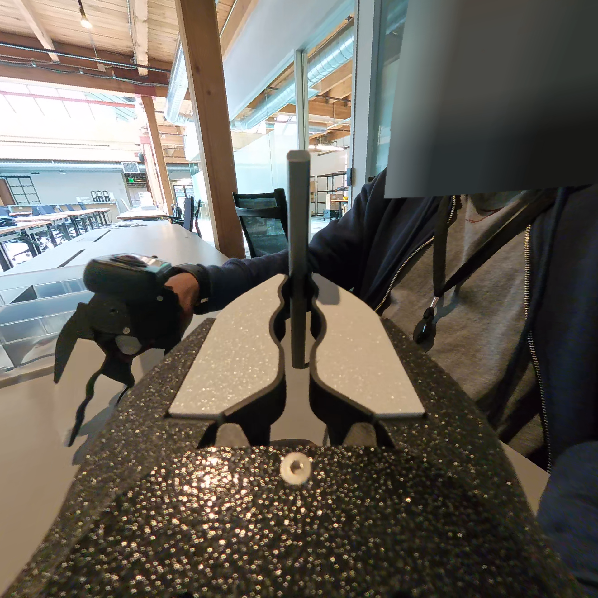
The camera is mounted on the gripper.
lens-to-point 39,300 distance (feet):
1.1
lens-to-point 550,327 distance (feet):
0.8
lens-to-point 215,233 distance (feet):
5.7
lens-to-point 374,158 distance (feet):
7.1
